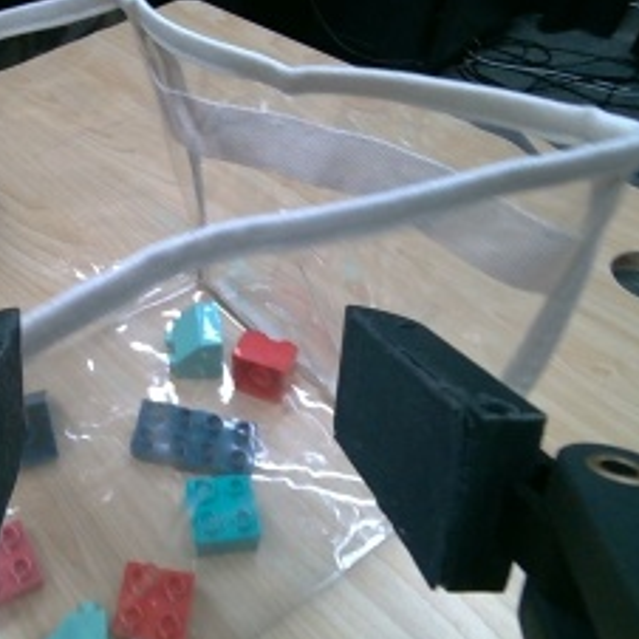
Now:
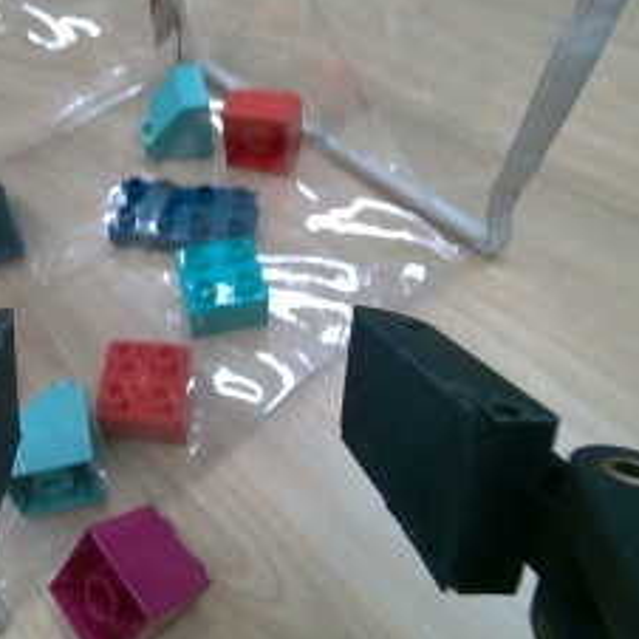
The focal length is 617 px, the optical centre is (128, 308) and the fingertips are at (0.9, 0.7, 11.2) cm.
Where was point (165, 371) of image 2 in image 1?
[172, 599]
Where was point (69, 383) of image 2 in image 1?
[94, 607]
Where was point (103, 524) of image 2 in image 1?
out of view
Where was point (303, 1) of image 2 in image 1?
[301, 279]
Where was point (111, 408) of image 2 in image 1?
[126, 630]
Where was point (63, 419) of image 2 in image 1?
out of view
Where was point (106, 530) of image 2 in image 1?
out of view
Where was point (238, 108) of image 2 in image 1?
[245, 352]
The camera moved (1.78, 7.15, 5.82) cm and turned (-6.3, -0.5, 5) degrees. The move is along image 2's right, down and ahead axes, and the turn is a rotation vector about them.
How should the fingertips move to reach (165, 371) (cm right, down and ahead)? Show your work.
In image 1: (172, 599)
Lens distortion: small
Corrected for the turn = (172, 599) rotated by (6.3, 0.5, -5) degrees = (197, 515)
Parallax in y = 515 - 371 = 144 px
Pixels from centre = 515 - 308 = 207 px
Depth = (focal length * move down - pixels from centre * move ahead) / parallax = (617 * 7.15 - 207 * 5.82) / 144 = (4411.55 - 1204.74) / 144 = 3206.81 / 144 = 22.3 cm
Right of the camera = (x - centre x) * depth / focal length = (165 - 128) * 22.3 / 617 = 1.3 cm
Down from the camera = (y - centre y) * depth / focal length = (371 - 308) * 22.3 / 617 = 2.3 cm
Offset = (right, down, depth) - fingertips = (1.3, 2.3, 22.3) - (0.9, 0.7, 11.2) = (0.4, 1.6, 11.1) cm
If I closed now, would that point be between the fingertips? no
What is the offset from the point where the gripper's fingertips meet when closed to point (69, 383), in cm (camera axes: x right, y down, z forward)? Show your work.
In image 1: (94, 607)
Lens distortion: small
Corrected for the turn = (94, 607) rotated by (6.3, 0.5, -5) degrees = (123, 529)
Parallax in y = 529 - 383 = 146 px
Pixels from centre = 529 - 308 = 221 px
Depth = (focal length * move down - pixels from centre * move ahead) / parallax = (617 * 7.15 - 221 * 5.82) / 146 = (4411.55 - 1286.22) / 146 = 3125.33 / 146 = 21.4 cm
Right of the camera = (x - centre x) * depth / focal length = (69 - 128) * 21.4 / 617 = -2.0 cm
Down from the camera = (y - centre y) * depth / focal length = (383 - 308) * 21.4 / 617 = 2.6 cm
Offset = (right, down, depth) - fingertips = (-2.0, 2.6, 21.4) - (0.9, 0.7, 11.2) = (-2.9, 1.9, 10.2) cm
If I closed now, would that point be between the fingertips? no
